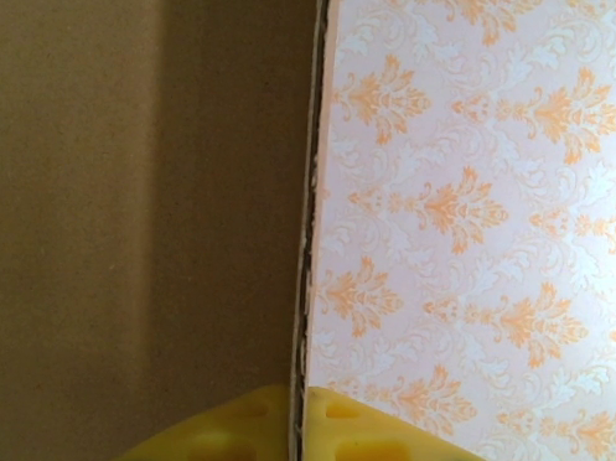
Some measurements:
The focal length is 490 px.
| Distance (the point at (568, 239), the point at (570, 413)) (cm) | 12 |
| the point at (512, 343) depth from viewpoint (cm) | 34 |
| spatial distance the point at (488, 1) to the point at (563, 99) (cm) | 8 |
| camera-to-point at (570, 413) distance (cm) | 34 |
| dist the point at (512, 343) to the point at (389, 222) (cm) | 12 |
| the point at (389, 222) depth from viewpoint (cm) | 35 |
